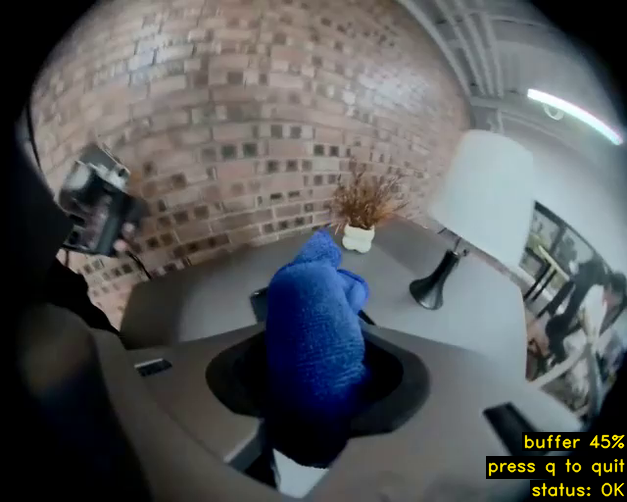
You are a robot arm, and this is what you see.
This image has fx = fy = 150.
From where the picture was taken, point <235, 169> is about 41.5 centimetres away.
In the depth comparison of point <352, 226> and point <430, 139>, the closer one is point <352, 226>.
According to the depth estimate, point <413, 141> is 75.3 centimetres from the camera.
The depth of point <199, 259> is 48.6 centimetres.
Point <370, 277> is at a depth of 37.0 centimetres.
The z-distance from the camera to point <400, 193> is 94.1 centimetres.
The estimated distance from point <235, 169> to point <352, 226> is 42.0 centimetres.
